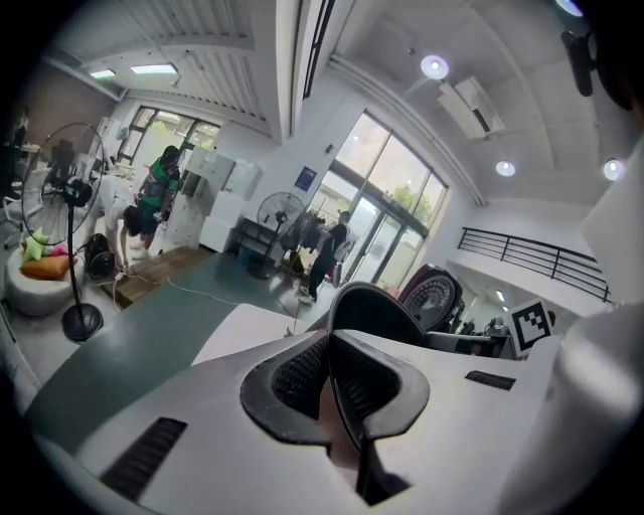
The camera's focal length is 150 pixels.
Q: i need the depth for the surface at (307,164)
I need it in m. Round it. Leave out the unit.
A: 2.75
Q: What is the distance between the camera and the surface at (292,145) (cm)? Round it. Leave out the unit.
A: 257
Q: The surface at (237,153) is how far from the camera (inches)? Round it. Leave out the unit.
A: 93
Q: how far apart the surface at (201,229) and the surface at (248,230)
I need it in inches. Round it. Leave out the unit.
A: 33
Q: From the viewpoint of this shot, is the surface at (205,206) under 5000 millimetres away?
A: Yes.
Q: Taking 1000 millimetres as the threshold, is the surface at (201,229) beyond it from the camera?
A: Yes.
